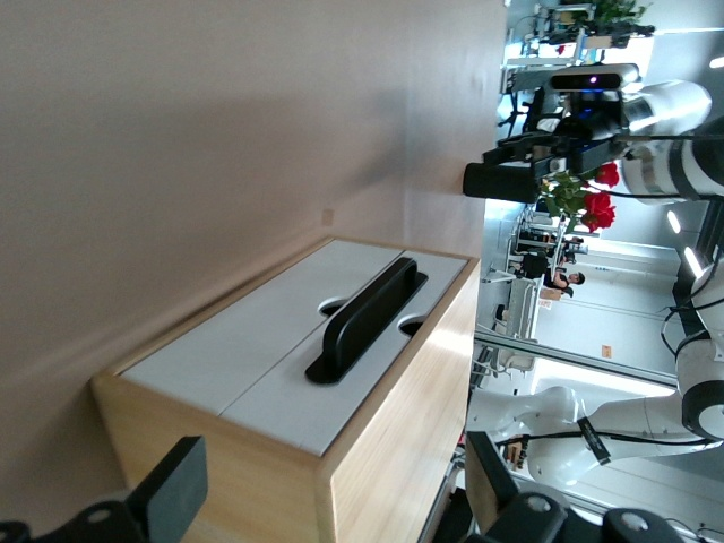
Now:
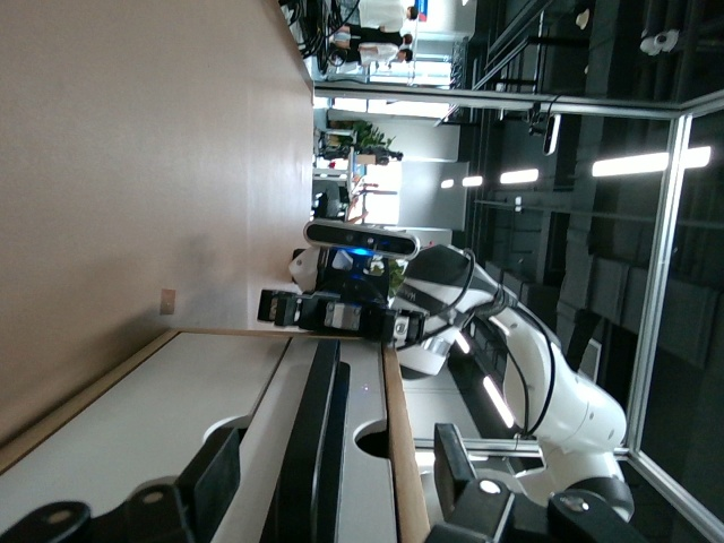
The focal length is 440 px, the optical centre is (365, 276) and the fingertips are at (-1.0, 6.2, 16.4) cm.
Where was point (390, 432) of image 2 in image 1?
[424, 322]
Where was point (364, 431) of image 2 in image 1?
[409, 320]
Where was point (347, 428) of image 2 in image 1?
[398, 316]
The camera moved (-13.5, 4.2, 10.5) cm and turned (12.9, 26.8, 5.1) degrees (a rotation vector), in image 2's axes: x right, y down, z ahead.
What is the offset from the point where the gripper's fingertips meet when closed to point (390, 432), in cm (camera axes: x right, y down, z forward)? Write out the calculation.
Same point in image 1: (424, 322)
Lens distortion: small
With the camera's turn undone = (424, 322) rotated by (-12.9, -26.8, -5.1) degrees = (218, 437)
Shift in x = 218 − 390 = -172 px
Pixels from centre = 218 − 365 = -147 px
Depth = (focal length × move right − pixels from centre × move ahead) / shift = (440 × (-13.5) − (-147) × 10.5) / (-172) = (-5940 − (-1543.5)) / (-172) = -4396.5 / (-172) = 25.6 cm
Right of the camera = (x − centre x) × depth / focal length = (390 − 365) × 25.6 / 440 = 1.5 cm
Down from the camera = (y − centre y) × depth / focal length = (432 − 276) × 25.6 / 440 = 9.1 cm
Offset = (right, down, depth) − fingertips = (1.5, 9.1, 25.6) − (-1.0, 6.2, 16.4) = (2.5, 2.9, 9.2) cm
Between the fingers? no
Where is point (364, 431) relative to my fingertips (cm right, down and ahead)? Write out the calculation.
Same point in image 1: (409, 320)
Lens distortion: small
With the camera's turn undone = (409, 320) rotated by (-12.9, -26.8, -5.1) degrees = (201, 438)
Shift in x = 201 − 364 = -163 px
Pixels from centre = 201 − 365 = -164 px
Depth = (focal length × move right − pixels from centre × move ahead) / shift = (440 × (-13.5) − (-164) × 10.5) / (-163) = (-5940 − (-1722)) / (-163) = -4218 / (-163) = 25.9 cm
Right of the camera = (x − centre x) × depth / focal length = (364 − 365) × 25.9 / 440 = -0.1 cm
Down from the camera = (y − centre y) × depth / focal length = (431 − 276) × 25.9 / 440 = 9.1 cm
Offset = (right, down, depth) − fingertips = (-0.1, 9.1, 25.9) − (-1.0, 6.2, 16.4) = (0.9, 2.9, 9.5) cm
Between the fingers? no
